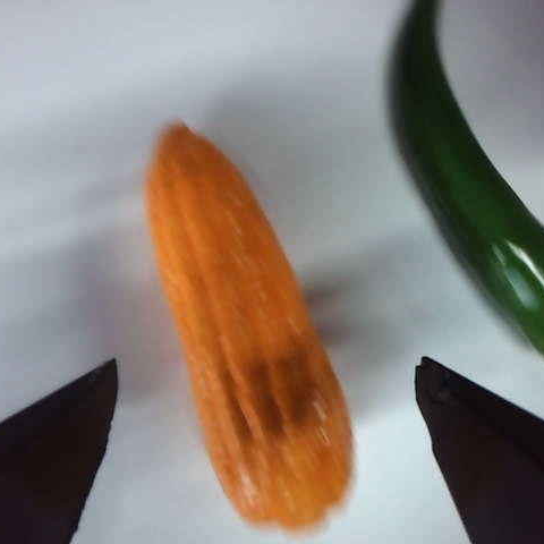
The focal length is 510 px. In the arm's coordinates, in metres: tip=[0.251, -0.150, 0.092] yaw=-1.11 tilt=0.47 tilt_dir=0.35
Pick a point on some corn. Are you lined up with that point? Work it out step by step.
Corn: pixel (244, 341)
Going straight down, the gripper lands at: (264, 370)
Gap right in the image ≈ -0.006 m
Gap up in the image ≈ 0.008 m
Image right, in the arm's axes = (cos(yaw), sin(yaw)) = (cos(-1.11), sin(-1.11)) = (0.445, -0.896)
Image up, in the arm's axes = (-sin(yaw), cos(yaw)) = (0.896, 0.445)
Move = gap right × image right + gap up × image up = -0.006 × (0.445, -0.896) + 0.008 × (0.896, 0.445) = (0.004, 0.009) m
New position = tip + move = (0.251, -0.150) + (0.004, 0.009) = (0.255, -0.141) m
Length of the move = √(0.004² + 0.009²) = 0.010 m
Lined up (within 0.02 m)? 0.010 < 0.02, so yes
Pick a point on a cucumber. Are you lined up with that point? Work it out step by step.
Cucumber: pixel (486, 214)
Going straight down, the gripper lands at: (264, 370)
Gap right in the image ≈ 0.079 m
Gap up in the image ≈ 0.051 m
Image right, in the arm's axes = (cos(yaw), sin(yaw)) = (cos(-1.11), sin(-1.11)) = (0.445, -0.896)
Image up, in the arm's axes = (-sin(yaw), cos(yaw)) = (0.896, 0.445)
Move = gap right × image right + gap up × image up = 0.079 × (0.445, -0.896) + 0.051 × (0.896, 0.445) = (0.081, -0.048) m
New position = tip + move = (0.251, -0.150) + (0.081, -0.048) = (0.332, -0.198) m
Length of the move = √(0.081² + (-0.048)²) = 0.094 m
Lined up (within 0.02 m)? 0.094 ≥ 0.02, so no
